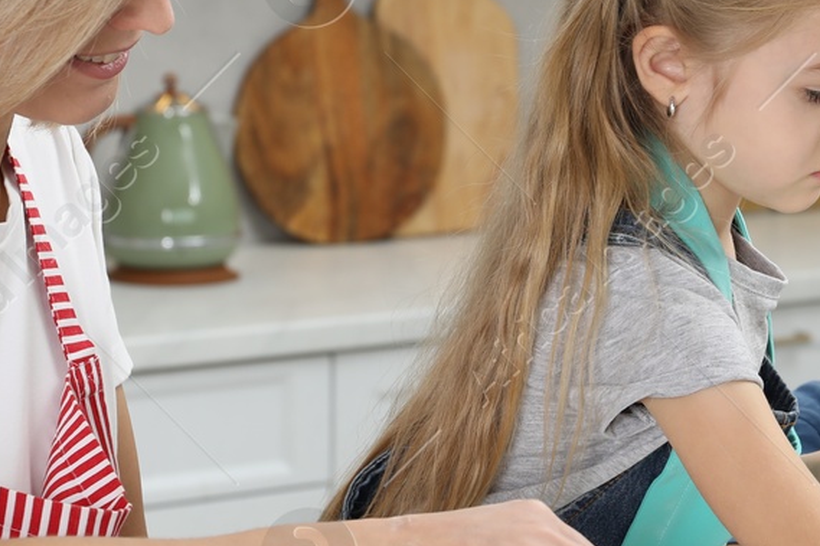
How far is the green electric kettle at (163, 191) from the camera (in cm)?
292.0
